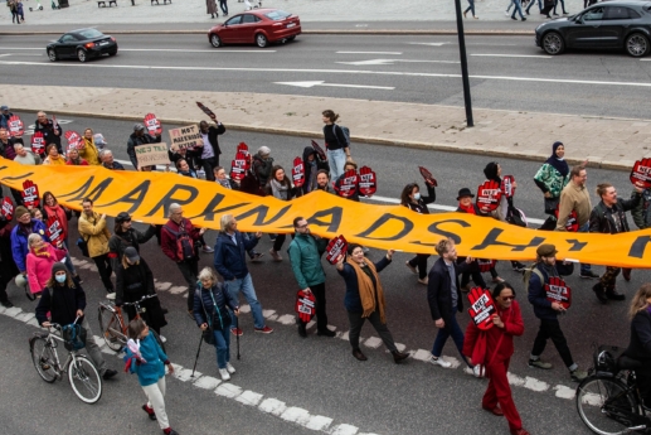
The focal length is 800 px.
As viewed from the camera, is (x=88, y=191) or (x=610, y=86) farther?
(x=610, y=86)

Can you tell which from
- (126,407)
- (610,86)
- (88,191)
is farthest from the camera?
(610,86)

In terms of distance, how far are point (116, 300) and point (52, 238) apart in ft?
7.20

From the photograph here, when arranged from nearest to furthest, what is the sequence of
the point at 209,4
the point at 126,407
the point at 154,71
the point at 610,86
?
the point at 126,407 → the point at 610,86 → the point at 154,71 → the point at 209,4

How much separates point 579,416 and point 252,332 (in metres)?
5.08

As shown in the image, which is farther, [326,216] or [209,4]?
[209,4]

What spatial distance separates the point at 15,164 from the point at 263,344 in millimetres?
8502

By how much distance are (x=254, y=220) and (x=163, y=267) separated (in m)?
3.01

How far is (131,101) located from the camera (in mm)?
27979

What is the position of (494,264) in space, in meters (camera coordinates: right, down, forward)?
(2.55, 0.70, 11.85)

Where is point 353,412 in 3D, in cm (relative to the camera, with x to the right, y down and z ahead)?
(34, 232, 940)

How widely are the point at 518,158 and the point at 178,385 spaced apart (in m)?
9.67

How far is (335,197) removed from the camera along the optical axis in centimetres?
1262

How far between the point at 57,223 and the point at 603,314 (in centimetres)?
874

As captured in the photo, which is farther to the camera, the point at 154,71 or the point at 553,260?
the point at 154,71

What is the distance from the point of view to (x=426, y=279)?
41.0 ft

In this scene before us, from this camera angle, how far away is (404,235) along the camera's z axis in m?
11.2

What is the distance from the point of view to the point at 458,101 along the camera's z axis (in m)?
22.4

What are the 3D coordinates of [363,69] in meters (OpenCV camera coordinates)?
(1.36, -5.18, 28.20)

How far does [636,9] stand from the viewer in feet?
82.1

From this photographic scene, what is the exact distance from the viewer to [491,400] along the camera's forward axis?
29.2 ft

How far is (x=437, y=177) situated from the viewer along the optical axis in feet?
55.6

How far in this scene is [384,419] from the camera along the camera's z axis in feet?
30.1
